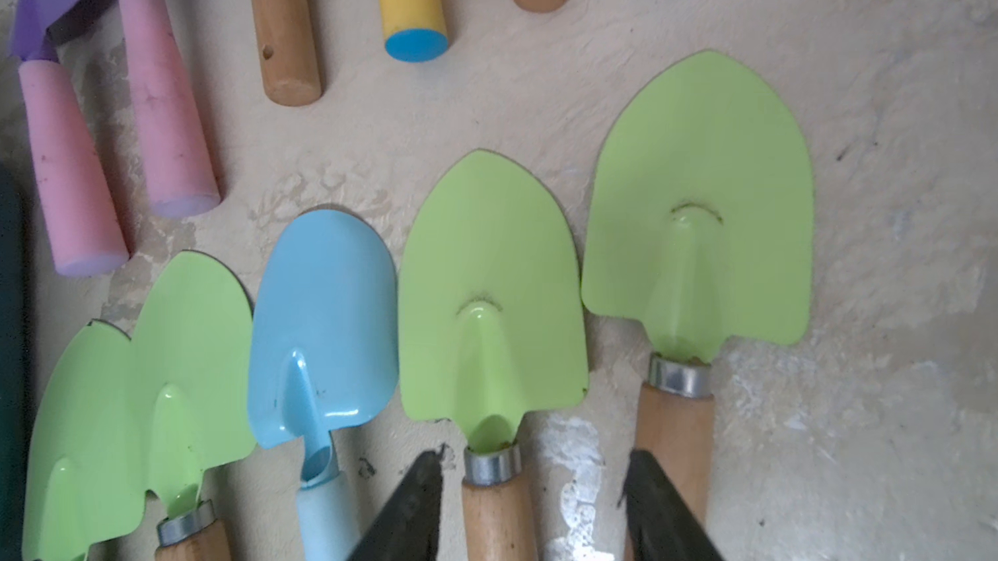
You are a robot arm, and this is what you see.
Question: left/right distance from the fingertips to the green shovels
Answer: 0.019 meters left.

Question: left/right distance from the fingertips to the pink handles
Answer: 0.169 meters left.

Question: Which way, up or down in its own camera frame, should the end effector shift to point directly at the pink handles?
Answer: Up.

